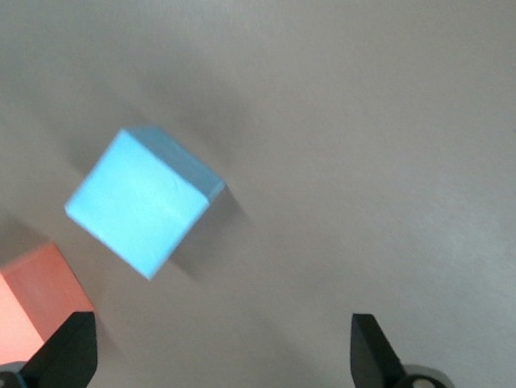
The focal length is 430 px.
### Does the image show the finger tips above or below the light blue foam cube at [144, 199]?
below

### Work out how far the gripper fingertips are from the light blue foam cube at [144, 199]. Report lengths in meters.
approx 0.102 meters

